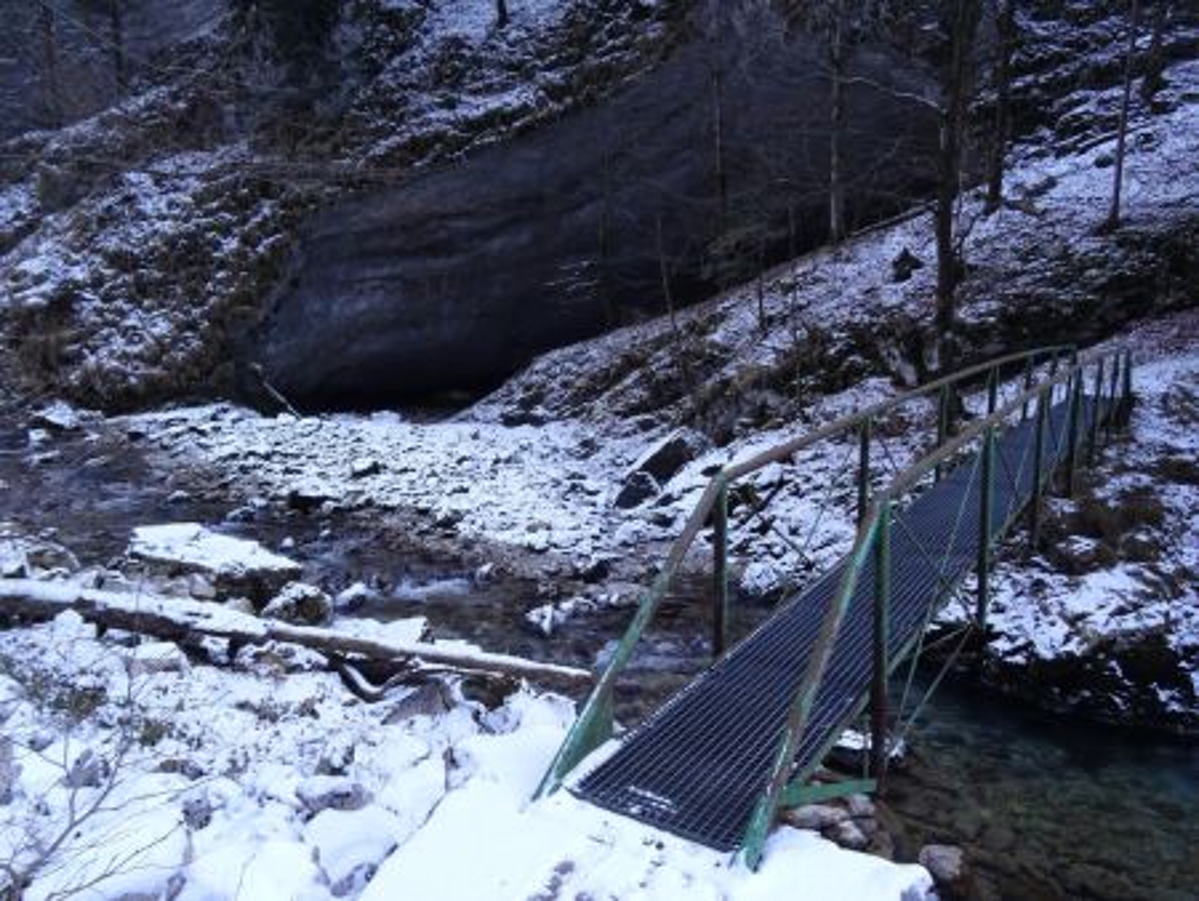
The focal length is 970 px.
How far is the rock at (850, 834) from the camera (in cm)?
458.6
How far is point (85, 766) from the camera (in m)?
4.814
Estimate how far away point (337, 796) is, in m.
4.859
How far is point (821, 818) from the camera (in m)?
4.680
